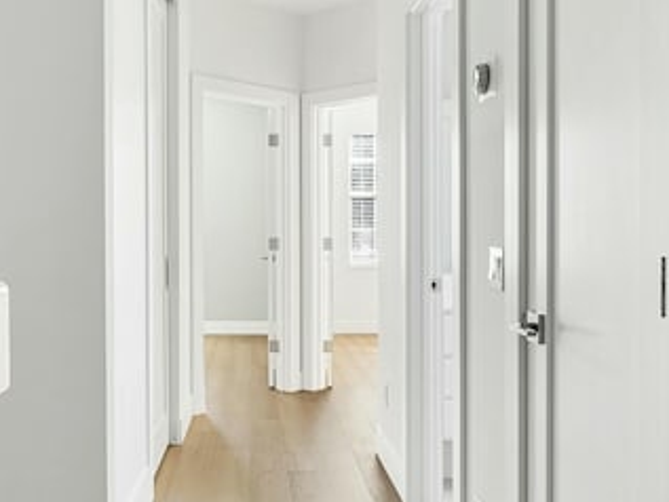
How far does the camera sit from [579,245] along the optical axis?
1709mm

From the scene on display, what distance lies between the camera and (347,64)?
17.8ft

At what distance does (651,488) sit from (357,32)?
4.37 m

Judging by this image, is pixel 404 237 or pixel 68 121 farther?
pixel 404 237

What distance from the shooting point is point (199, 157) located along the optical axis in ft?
16.1

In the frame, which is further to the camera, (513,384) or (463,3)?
(463,3)

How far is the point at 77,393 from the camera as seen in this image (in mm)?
2121

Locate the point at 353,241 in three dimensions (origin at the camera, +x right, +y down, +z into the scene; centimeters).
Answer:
(18, -10, 868)

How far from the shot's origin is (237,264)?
8311 millimetres

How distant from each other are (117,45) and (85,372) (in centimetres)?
108

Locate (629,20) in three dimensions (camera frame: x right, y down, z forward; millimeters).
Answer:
(493, -389, 1458)

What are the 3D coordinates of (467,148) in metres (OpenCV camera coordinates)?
(0.39, -0.30, 2.52)

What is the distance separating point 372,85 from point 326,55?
1.60ft

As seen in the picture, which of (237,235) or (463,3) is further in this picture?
(237,235)

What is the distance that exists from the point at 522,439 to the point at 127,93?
1.70m

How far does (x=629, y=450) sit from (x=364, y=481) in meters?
2.38

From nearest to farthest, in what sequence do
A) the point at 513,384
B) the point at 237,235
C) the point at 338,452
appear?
the point at 513,384
the point at 338,452
the point at 237,235

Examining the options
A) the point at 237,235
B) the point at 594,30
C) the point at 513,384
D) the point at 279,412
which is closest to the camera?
the point at 594,30

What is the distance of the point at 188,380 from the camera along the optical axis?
461 cm

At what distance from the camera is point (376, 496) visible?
3518mm

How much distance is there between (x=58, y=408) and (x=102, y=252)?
420 millimetres

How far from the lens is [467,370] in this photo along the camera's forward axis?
8.36 ft

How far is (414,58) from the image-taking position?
3473mm
